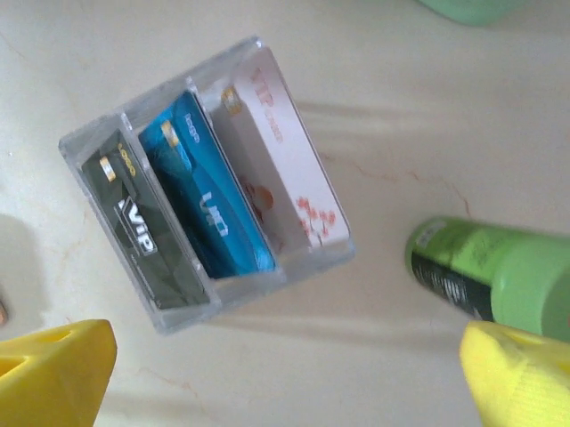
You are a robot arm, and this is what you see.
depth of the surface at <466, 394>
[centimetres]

23.5

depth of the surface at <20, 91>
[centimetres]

19.2

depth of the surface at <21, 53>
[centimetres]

19.1

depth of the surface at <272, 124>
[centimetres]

14.8

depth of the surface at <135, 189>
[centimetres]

16.6

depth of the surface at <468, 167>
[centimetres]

22.1

